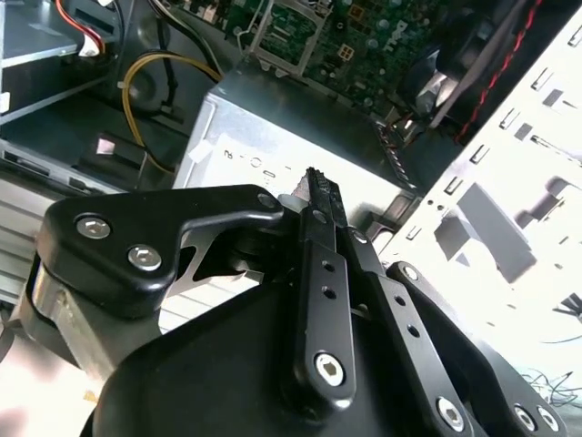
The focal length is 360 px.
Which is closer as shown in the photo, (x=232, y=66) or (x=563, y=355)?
(x=232, y=66)

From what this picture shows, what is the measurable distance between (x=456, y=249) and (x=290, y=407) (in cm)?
37.1

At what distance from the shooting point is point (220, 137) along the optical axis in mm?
212

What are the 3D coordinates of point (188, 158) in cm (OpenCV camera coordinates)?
(-6.2, -3.5, 22.0)

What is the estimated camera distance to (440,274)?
463 mm

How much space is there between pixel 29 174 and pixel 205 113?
0.386 feet

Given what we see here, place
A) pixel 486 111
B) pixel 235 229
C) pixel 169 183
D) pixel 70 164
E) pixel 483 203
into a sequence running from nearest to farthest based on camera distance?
pixel 235 229, pixel 486 111, pixel 70 164, pixel 169 183, pixel 483 203

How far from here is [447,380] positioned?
0.075m

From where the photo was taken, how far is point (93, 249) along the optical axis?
7.1 cm

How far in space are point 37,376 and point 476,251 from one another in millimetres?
529

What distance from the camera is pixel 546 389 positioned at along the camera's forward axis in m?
1.932

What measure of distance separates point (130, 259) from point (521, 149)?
40.3 centimetres

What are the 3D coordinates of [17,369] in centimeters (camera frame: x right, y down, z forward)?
(-30.1, 17.0, 39.4)

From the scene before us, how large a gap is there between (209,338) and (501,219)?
0.332m

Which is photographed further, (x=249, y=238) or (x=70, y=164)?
(x=70, y=164)

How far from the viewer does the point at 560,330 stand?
168.9cm

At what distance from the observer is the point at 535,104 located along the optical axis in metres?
0.179

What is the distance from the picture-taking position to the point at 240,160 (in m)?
0.219

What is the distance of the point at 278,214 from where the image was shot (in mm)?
120

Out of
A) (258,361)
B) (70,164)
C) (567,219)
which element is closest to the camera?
(258,361)

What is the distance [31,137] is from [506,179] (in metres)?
0.433

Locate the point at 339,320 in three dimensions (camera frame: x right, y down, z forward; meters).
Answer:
(0.011, 0.023, 0.078)

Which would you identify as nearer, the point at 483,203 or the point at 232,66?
the point at 232,66
